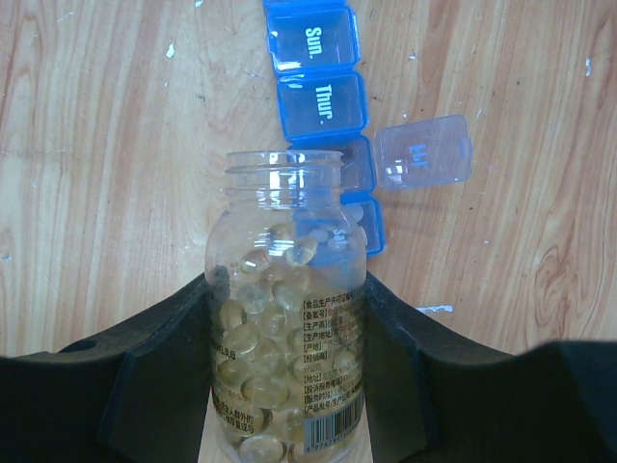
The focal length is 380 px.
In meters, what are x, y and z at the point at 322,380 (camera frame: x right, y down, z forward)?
(0.005, 0.042, 0.104)

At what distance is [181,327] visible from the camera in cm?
9.5

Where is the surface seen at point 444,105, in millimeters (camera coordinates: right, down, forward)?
(72, -64, 194)

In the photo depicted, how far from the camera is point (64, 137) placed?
17.6 centimetres

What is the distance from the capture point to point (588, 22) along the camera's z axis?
198 mm

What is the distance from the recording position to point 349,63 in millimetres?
165

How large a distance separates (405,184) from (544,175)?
0.094 metres

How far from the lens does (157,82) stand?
0.178 meters

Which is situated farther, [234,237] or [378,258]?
[378,258]

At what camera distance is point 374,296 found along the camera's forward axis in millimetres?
112

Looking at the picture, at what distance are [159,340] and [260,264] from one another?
0.106ft

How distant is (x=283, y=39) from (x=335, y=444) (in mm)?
155

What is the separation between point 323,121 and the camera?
0.166 meters

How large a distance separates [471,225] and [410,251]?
0.037 m

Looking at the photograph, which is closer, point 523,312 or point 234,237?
point 234,237

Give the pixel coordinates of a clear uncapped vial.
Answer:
(284, 339)

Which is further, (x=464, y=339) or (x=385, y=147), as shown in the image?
(x=385, y=147)

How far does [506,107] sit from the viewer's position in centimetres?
19.7
